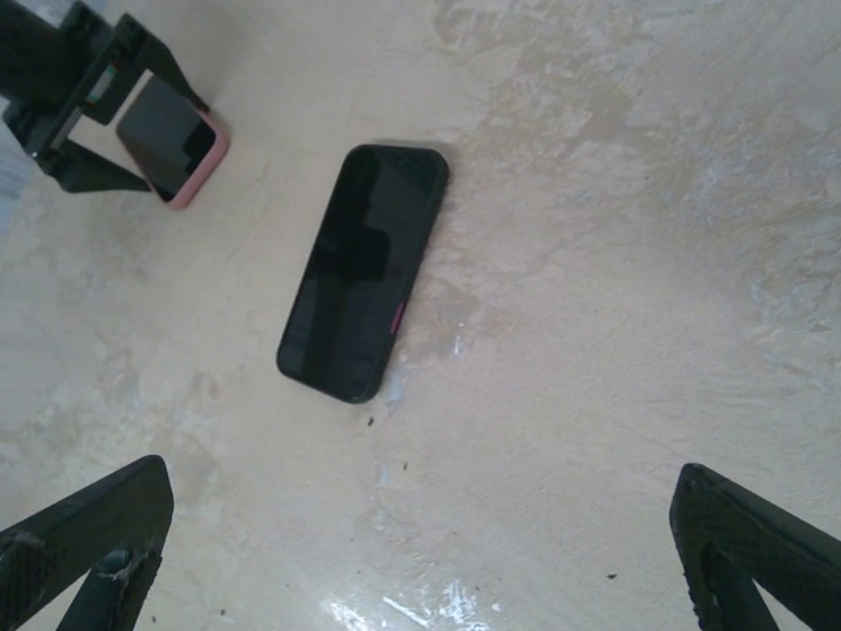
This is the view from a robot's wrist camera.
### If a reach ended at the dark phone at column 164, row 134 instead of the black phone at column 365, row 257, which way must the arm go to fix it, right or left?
right

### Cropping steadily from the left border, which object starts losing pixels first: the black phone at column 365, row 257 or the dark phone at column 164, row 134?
the dark phone

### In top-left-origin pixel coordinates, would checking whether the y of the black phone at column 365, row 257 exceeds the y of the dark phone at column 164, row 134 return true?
yes

